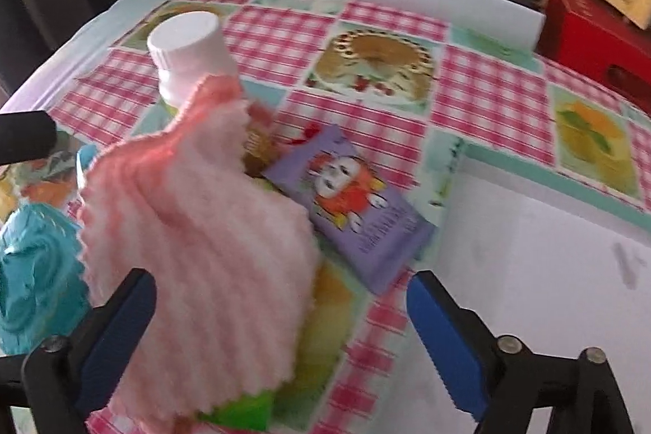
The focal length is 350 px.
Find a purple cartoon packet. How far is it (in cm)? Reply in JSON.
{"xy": [357, 211], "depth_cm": 20.8}
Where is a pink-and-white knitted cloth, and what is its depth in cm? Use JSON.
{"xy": [171, 204], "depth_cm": 17.3}
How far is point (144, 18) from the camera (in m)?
0.42
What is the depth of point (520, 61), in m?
0.30
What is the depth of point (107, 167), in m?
0.15
